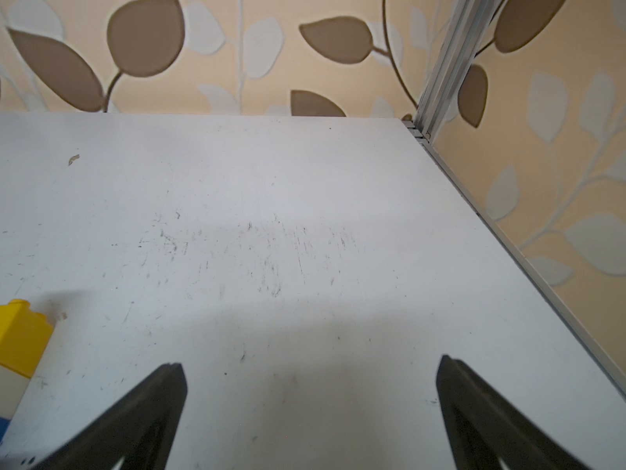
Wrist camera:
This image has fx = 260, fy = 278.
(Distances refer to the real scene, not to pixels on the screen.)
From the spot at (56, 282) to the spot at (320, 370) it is 20.7cm.
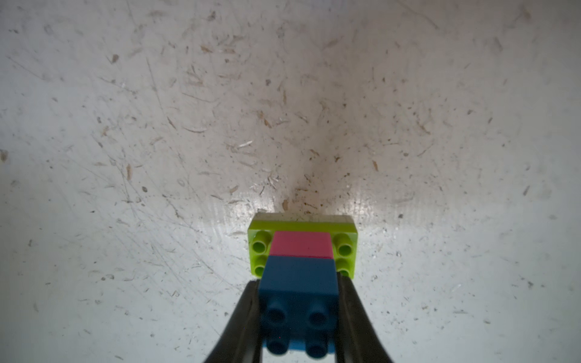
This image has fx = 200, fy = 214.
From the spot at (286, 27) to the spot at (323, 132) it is 5.0cm.
